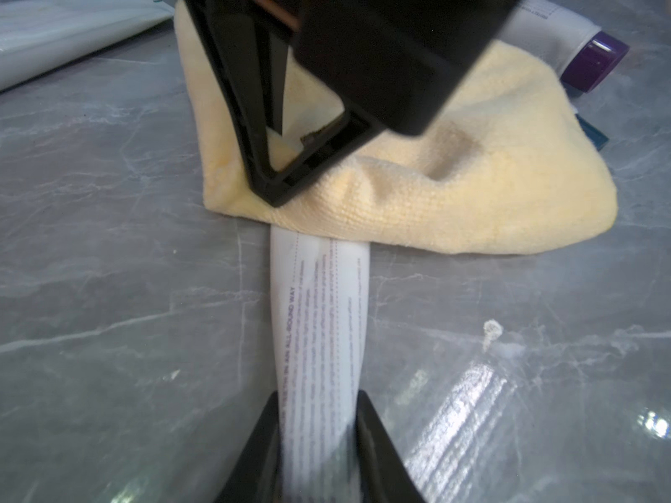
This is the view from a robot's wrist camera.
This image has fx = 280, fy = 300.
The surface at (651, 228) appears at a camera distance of 16.0 centimeters.
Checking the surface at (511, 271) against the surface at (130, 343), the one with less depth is the surface at (130, 343).
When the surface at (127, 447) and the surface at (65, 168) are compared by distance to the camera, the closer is the surface at (127, 447).
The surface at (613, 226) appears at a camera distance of 15.7 centimeters.
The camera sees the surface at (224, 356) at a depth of 10.4 centimeters.
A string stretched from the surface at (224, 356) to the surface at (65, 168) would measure 11.5 centimeters.
